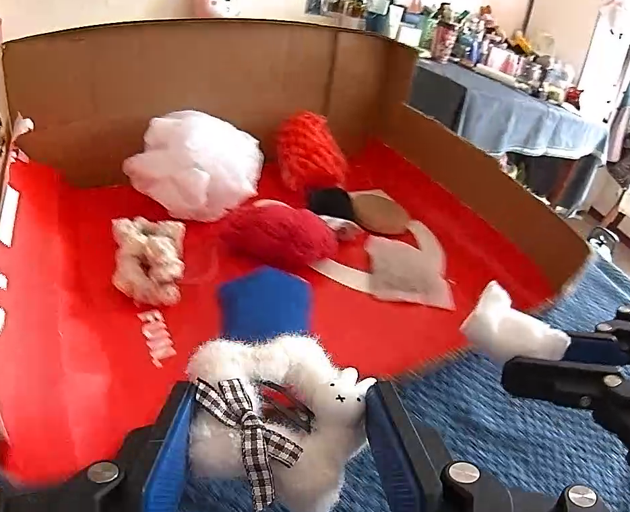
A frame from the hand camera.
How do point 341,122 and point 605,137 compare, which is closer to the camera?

point 341,122

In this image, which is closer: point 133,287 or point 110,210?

point 133,287

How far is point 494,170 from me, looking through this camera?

314 mm

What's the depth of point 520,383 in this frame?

149 mm

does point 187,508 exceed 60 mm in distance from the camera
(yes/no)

yes

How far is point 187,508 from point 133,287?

125 mm

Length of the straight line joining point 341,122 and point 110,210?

236 mm

